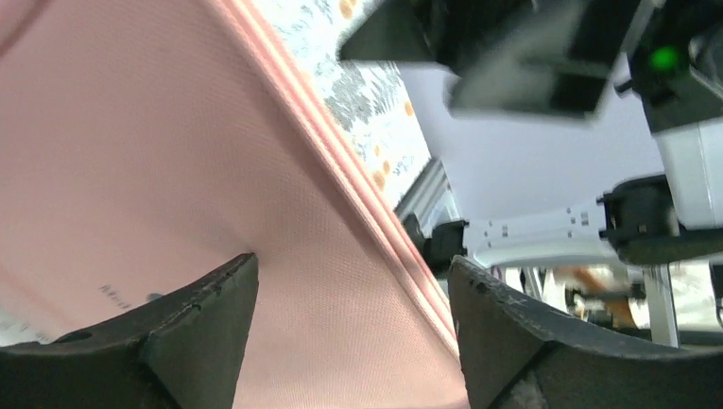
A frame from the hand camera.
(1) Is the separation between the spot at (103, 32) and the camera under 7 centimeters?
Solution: nope
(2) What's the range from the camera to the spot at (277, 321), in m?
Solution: 0.173 meters
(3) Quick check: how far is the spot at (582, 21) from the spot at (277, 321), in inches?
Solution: 7.3 inches
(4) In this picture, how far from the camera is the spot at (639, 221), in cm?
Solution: 47.0 centimeters
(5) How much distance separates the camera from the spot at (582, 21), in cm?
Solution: 17.7 centimeters
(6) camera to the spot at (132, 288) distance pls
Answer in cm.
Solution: 18.3 centimeters
